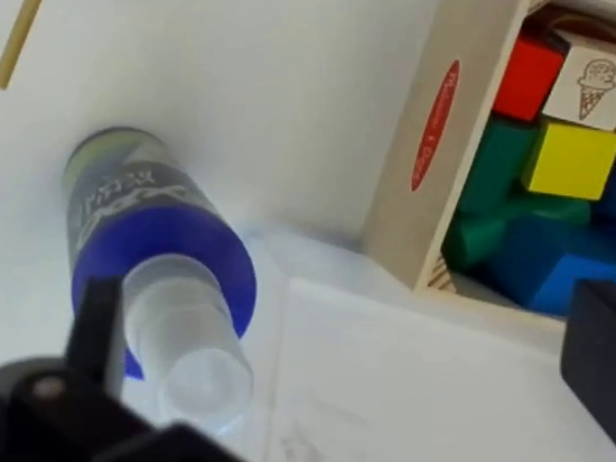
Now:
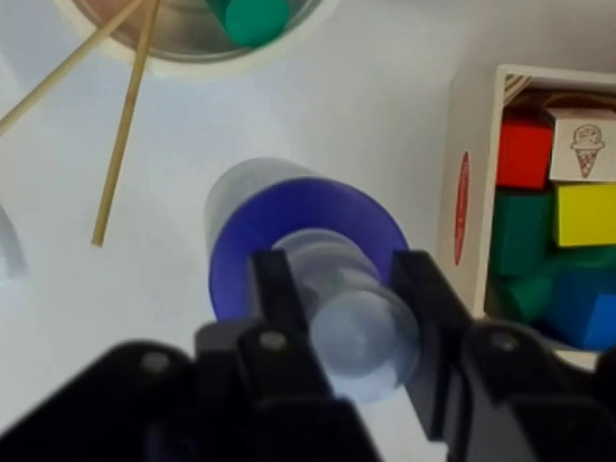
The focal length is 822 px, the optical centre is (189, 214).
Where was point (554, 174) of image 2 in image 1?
[549, 108]
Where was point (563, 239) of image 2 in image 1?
[535, 183]
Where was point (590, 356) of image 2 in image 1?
[535, 319]
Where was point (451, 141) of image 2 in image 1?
[436, 44]
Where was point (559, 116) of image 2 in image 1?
[574, 42]
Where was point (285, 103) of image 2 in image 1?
out of view
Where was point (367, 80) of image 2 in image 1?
out of view
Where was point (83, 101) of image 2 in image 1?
out of view
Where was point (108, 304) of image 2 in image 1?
out of view
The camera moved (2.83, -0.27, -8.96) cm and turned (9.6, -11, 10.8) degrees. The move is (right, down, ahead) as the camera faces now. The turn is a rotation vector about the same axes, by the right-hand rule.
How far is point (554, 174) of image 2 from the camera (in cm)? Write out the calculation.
Same point in image 1: (549, 108)
Lens distortion: small
With the camera's turn undone = (549, 108) rotated by (-9.6, 11, -10.8) degrees = (732, 155)
Shift in x = 732 − 554 = 178 px
Pixels from centre = 732 − 189 = 543 px
Depth = (focal length × move right − pixels from centre × move ahead) / shift = (822 × 2.83 − 543 × (-8.96)) / 178 = (2326.26 − (-4865.28)) / 178 = 7191.54 / 178 = 40.4 cm
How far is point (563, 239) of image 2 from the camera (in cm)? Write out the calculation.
Same point in image 1: (535, 183)
Lens distortion: small
With the camera's turn undone = (535, 183) rotated by (-9.6, 11, -10.8) degrees = (739, 237)
Shift in x = 739 − 563 = 176 px
Pixels from centre = 739 − 189 = 550 px
Depth = (focal length × move right − pixels from centre × move ahead) / shift = (822 × 2.83 − 550 × (-8.96)) / 176 = (2326.26 − (-4928)) / 176 = 7254.26 / 176 = 41.2 cm
